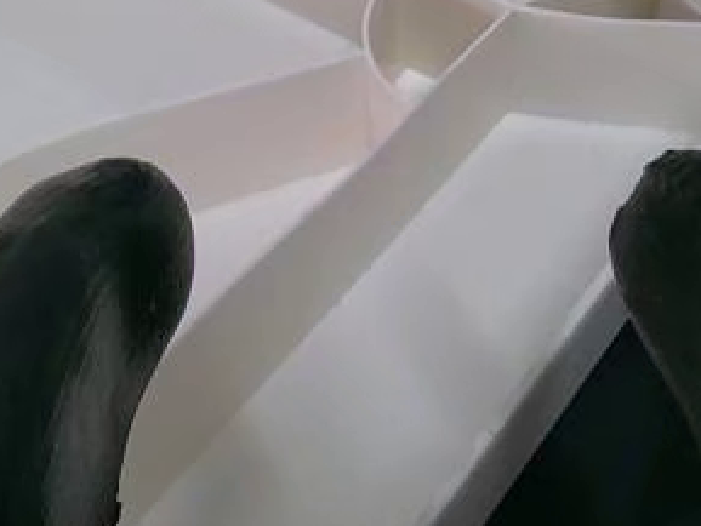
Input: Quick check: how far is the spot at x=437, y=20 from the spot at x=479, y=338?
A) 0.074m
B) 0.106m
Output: A
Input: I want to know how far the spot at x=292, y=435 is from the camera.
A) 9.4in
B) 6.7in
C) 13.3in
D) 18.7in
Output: B
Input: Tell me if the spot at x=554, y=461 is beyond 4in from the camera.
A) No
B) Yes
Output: B
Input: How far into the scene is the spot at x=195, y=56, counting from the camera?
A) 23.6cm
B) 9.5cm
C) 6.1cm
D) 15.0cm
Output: A
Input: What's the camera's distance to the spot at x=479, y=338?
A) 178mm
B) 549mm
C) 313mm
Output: A
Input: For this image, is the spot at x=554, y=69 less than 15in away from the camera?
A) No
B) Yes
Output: B
